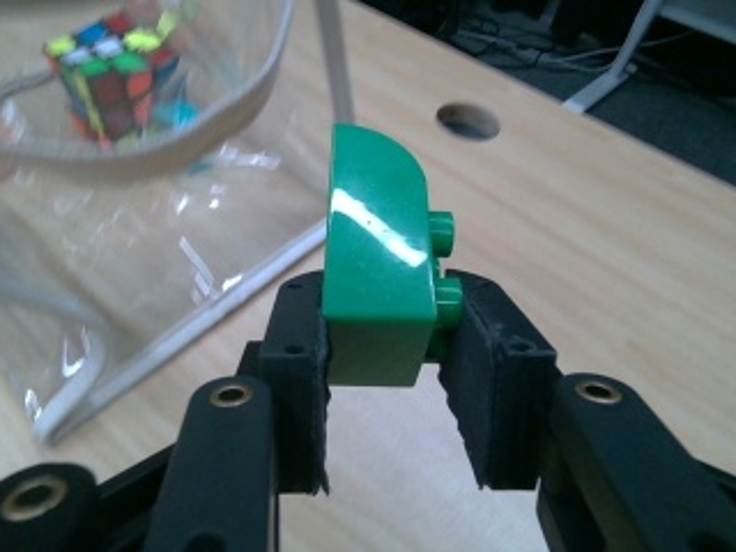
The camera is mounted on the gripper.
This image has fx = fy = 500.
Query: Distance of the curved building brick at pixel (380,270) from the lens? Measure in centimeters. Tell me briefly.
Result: The camera sees the curved building brick at pixel (380,270) at a depth of 9.0 centimeters.
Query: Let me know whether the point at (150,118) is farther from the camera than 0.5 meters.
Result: no
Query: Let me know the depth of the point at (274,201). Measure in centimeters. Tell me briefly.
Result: Relative to the camera, the point at (274,201) sits at a depth of 30.4 centimeters.
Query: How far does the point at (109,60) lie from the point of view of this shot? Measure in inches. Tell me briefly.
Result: The distance between the lens and the point at (109,60) is 10.7 inches.
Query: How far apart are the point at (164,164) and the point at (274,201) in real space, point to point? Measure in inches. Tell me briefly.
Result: A string stretched from the point at (164,164) to the point at (274,201) would measure 7.1 inches.
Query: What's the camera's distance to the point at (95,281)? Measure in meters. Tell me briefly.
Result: The range from the camera to the point at (95,281) is 0.250 meters.
